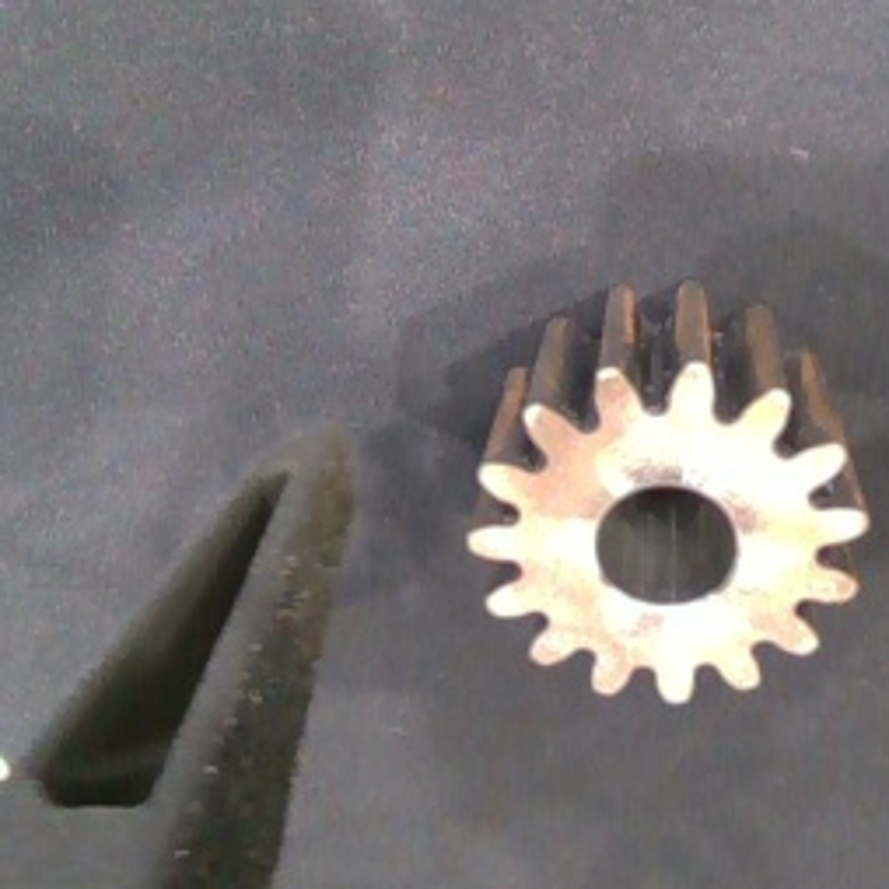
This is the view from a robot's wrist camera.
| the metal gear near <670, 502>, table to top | 27mm |
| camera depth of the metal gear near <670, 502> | 125mm |
